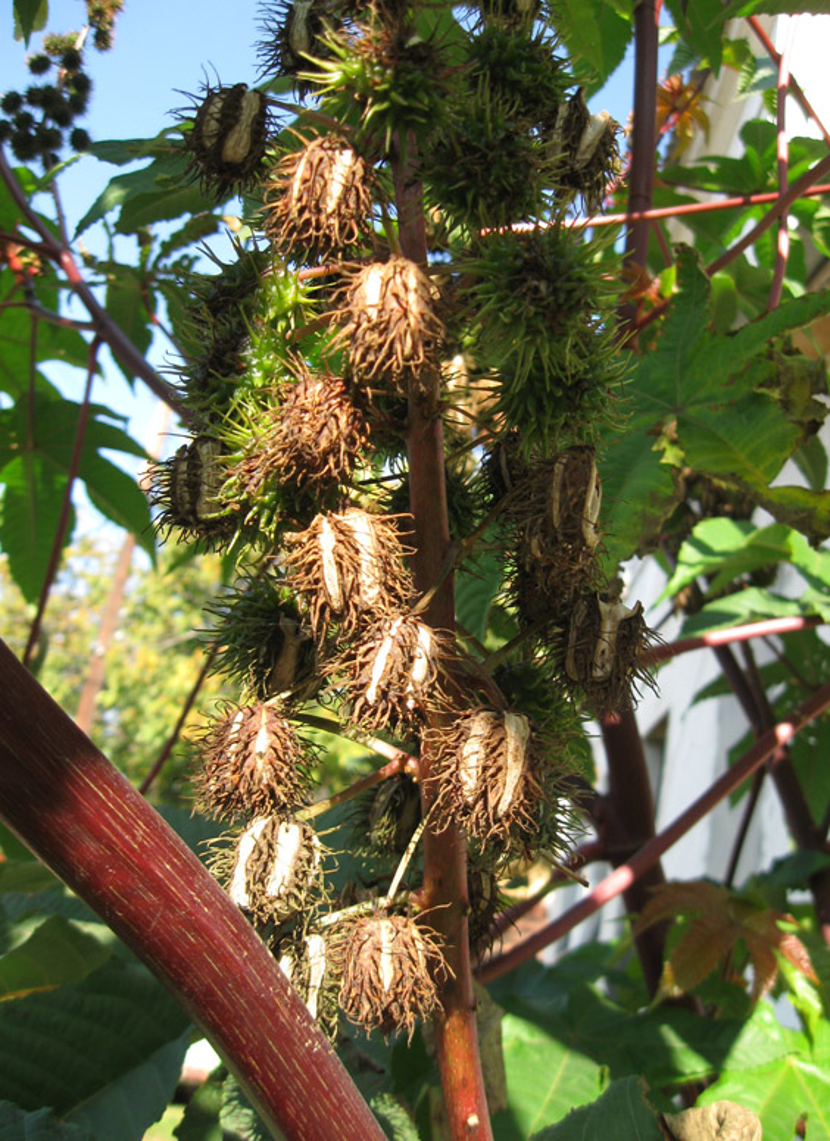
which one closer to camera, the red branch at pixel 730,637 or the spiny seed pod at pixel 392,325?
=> That's the spiny seed pod.
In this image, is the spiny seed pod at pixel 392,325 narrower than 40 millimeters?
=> yes
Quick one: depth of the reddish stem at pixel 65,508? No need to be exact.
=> I'd estimate 46 centimeters.
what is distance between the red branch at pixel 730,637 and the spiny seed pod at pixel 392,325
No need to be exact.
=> About 17 centimeters.
